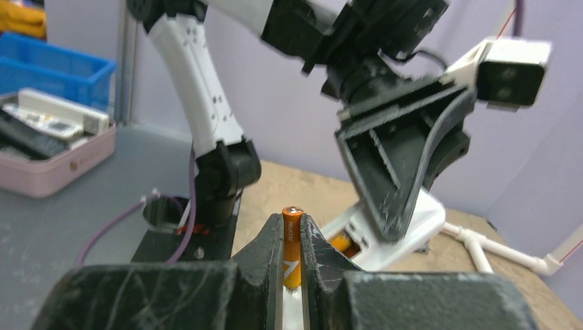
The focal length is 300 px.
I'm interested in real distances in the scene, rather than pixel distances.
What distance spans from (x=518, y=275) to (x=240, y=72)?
76.8 cm

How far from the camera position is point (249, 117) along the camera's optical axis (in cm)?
72.2

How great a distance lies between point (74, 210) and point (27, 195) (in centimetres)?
6.9

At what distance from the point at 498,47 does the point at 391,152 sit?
0.117 m

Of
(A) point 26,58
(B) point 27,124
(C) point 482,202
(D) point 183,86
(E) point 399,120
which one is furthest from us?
(C) point 482,202

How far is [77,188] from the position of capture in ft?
1.527

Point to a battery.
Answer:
(291, 256)

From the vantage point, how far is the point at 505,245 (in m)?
0.765

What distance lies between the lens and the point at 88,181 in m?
0.484

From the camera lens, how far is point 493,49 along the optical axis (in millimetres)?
221

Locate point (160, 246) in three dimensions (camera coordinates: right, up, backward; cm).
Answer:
(-19.3, -10.9, -41.9)

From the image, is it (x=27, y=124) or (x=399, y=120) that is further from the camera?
(x=27, y=124)

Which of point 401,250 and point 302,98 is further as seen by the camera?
point 302,98

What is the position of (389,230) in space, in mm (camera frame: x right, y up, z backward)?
(57, -38, -182)

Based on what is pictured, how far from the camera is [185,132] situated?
2.352ft

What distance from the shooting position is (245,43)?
0.641m

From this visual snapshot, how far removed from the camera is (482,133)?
0.779 meters

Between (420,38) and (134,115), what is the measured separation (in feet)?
2.134
